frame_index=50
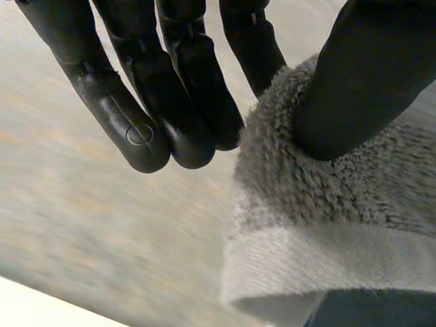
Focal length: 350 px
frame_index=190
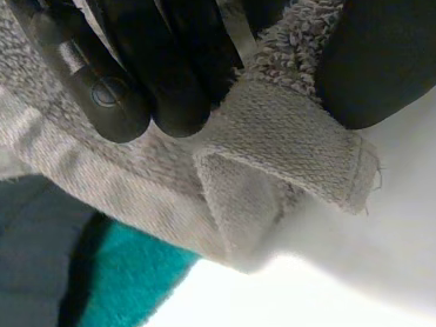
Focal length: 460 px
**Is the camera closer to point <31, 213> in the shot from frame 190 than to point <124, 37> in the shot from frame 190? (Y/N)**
N

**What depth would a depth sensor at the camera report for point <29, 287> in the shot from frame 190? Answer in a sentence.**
I'd estimate 0.182 m.

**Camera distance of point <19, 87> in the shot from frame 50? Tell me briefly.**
Looks like 0.596 m.

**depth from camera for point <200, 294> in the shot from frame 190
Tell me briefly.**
0.158 m from the camera.

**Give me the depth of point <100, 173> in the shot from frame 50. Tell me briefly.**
Close to 0.618 m.

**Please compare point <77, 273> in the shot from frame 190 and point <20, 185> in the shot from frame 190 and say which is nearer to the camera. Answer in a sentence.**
Point <77, 273> in the shot from frame 190 is nearer.

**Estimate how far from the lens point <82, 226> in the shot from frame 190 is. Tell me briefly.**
Roughly 0.196 m.

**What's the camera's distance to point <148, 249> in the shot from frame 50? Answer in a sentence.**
Point <148, 249> in the shot from frame 50 sits about 0.633 m away.

